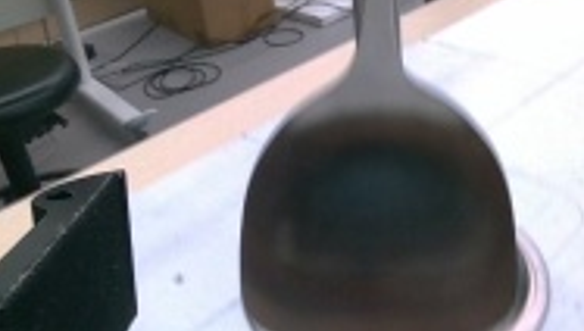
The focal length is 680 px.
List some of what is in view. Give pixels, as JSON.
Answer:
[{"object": "metal ladle", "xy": [379, 229]}]

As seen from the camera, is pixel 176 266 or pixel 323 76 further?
pixel 323 76

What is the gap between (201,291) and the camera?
344 millimetres

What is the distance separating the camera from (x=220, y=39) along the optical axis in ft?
7.853

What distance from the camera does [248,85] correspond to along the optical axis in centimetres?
210.6

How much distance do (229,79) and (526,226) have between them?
1848mm

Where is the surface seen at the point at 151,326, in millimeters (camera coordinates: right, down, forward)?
(-68, 78, 327)

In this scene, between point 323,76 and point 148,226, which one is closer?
point 148,226

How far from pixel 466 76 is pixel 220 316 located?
296 millimetres

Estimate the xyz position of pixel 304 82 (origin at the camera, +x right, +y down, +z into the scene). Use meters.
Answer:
(0.011, -0.070, 0.574)

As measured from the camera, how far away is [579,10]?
0.610 m

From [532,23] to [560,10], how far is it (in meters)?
0.039

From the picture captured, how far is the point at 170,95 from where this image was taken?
2.114 meters

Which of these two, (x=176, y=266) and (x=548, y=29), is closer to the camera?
(x=176, y=266)

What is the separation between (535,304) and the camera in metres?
0.305

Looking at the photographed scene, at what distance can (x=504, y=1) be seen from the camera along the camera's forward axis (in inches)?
25.69

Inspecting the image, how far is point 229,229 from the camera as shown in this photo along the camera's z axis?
38.8 cm

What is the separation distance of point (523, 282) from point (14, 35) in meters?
2.139
